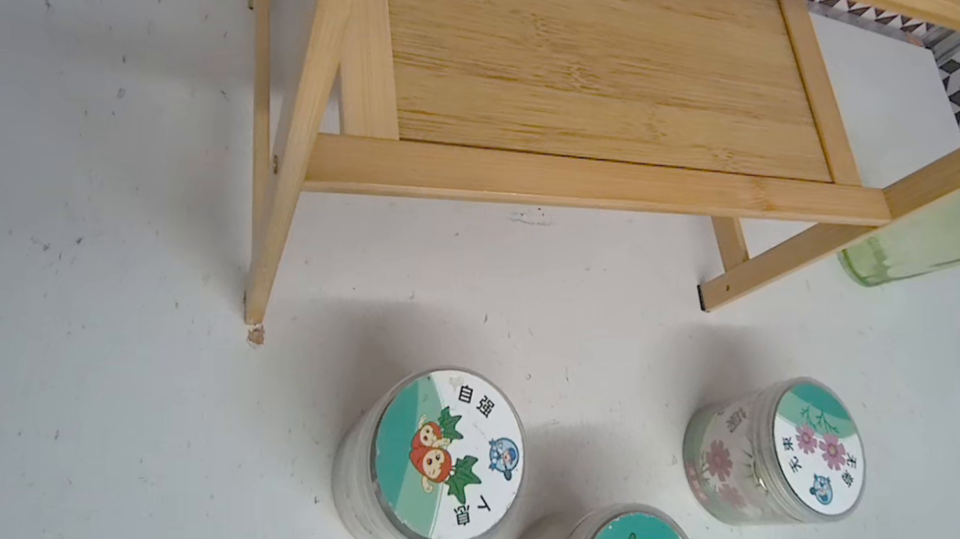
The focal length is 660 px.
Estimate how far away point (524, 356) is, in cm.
45.0
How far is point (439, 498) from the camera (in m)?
0.309
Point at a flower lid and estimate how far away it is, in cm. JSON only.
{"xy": [446, 446], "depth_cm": 31.8}
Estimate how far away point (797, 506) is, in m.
0.399
